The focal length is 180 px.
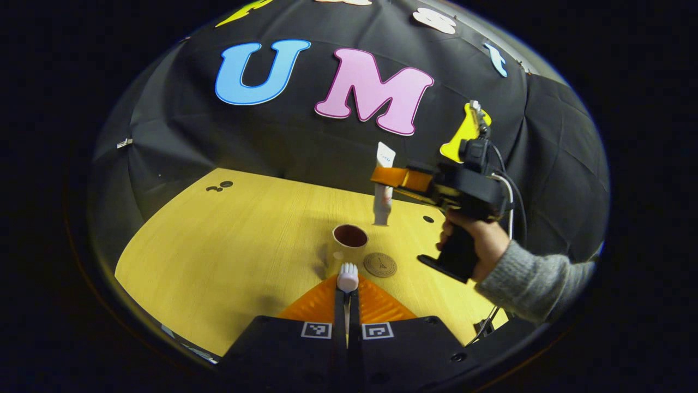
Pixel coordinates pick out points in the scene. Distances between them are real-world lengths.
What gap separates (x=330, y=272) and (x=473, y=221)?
0.264m

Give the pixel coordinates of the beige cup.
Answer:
(349, 243)

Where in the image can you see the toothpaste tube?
(382,190)

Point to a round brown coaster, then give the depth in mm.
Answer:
[379,265], 411 mm

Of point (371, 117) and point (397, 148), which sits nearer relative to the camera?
point (371, 117)

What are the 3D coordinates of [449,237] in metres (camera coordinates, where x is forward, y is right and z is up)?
(0.184, 0.124, -0.051)

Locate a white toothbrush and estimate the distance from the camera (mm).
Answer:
(347, 277), 115 mm

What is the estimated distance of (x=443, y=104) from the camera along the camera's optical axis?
0.488 meters

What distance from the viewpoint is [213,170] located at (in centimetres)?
60.4

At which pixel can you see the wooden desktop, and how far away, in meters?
(234,240), 0.353 meters

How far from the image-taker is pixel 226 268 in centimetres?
27.6

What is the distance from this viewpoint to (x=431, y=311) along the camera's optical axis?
294 mm

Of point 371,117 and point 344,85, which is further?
point 371,117

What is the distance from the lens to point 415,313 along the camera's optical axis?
28.9 centimetres

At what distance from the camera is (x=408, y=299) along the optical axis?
32.2 cm

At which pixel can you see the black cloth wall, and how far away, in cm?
(305, 142), 57.3 cm

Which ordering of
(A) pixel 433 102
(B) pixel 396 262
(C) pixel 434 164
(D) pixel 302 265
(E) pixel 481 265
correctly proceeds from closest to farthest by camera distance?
(E) pixel 481 265 < (D) pixel 302 265 < (B) pixel 396 262 < (A) pixel 433 102 < (C) pixel 434 164

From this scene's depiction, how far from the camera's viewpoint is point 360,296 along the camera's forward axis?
102 mm

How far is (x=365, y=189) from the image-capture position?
2.371ft

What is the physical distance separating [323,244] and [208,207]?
38.5 cm

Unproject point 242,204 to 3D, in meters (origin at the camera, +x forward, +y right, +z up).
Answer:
(0.480, -0.332, -0.015)

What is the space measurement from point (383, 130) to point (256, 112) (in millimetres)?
449

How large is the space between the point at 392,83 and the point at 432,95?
15.9 centimetres
